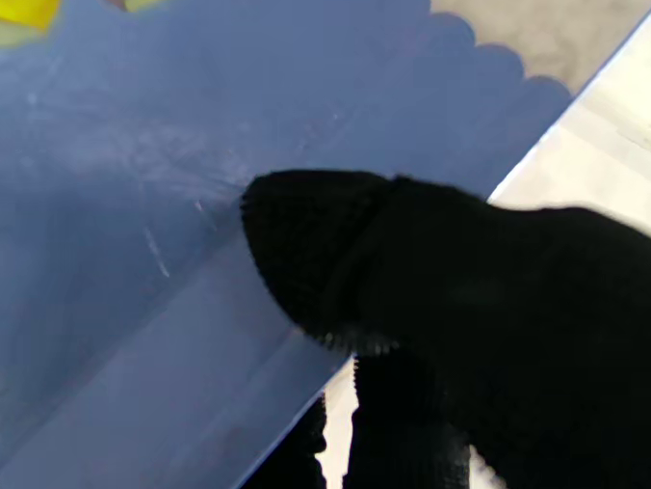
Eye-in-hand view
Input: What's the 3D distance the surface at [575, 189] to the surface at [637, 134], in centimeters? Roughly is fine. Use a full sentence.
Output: The distance of the surface at [575, 189] from the surface at [637, 134] is about 14 centimeters.
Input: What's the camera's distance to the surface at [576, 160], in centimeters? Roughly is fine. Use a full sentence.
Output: The camera's distance to the surface at [576, 160] comes out to 61 centimeters.
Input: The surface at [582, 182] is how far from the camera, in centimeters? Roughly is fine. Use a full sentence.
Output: The estimated depth of the surface at [582, 182] from the camera is 60 centimeters.
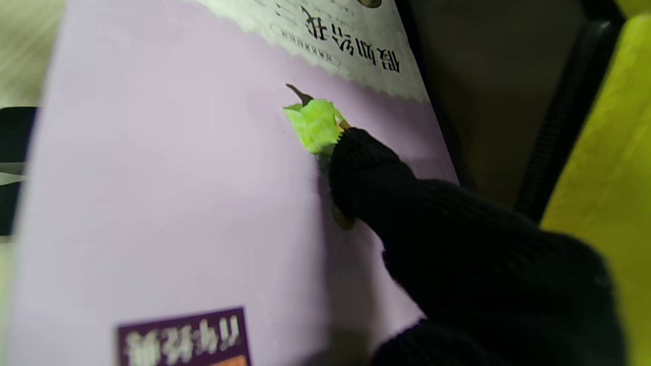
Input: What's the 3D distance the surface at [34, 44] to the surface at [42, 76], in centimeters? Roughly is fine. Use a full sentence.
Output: The distance of the surface at [34, 44] from the surface at [42, 76] is about 2 centimeters.
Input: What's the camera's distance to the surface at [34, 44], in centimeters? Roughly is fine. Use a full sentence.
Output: The camera's distance to the surface at [34, 44] comes out to 15 centimeters.
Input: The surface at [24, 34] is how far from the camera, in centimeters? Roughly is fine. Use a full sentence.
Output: The estimated depth of the surface at [24, 34] from the camera is 14 centimeters.
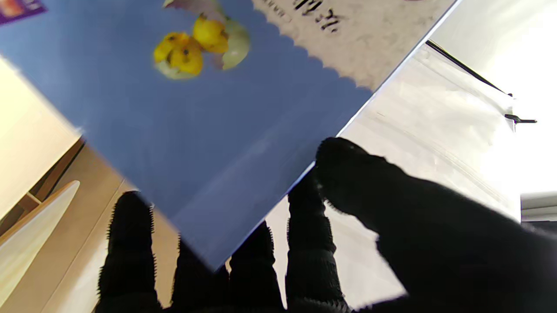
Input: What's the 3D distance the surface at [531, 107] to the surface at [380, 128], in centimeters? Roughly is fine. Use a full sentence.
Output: The distance of the surface at [531, 107] from the surface at [380, 128] is about 90 centimeters.
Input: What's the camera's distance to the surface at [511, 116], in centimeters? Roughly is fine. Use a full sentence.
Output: The camera's distance to the surface at [511, 116] comes out to 94 centimeters.
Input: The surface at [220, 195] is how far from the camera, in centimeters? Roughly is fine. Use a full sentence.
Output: The estimated depth of the surface at [220, 195] from the camera is 11 centimeters.
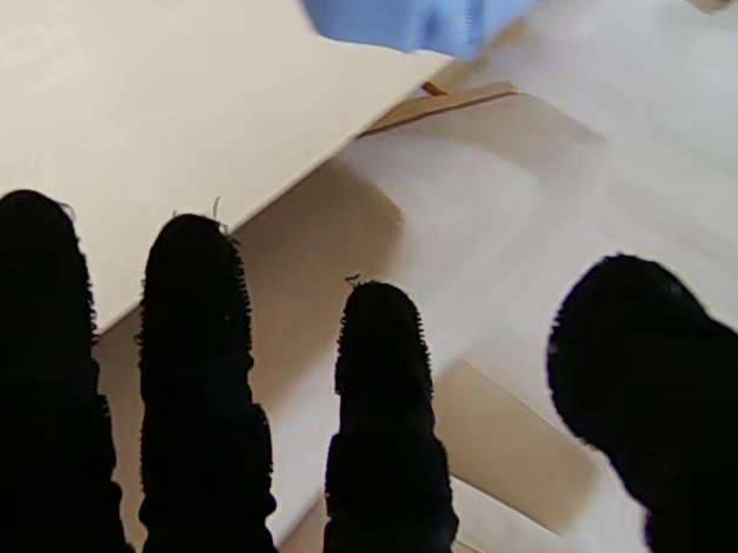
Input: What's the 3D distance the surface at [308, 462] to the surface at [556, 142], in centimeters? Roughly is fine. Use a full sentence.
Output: The distance of the surface at [308, 462] from the surface at [556, 142] is about 40 centimeters.
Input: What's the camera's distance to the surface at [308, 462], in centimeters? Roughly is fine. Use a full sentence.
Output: The camera's distance to the surface at [308, 462] comes out to 42 centimeters.
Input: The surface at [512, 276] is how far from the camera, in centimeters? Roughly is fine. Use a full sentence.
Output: The estimated depth of the surface at [512, 276] from the camera is 54 centimeters.
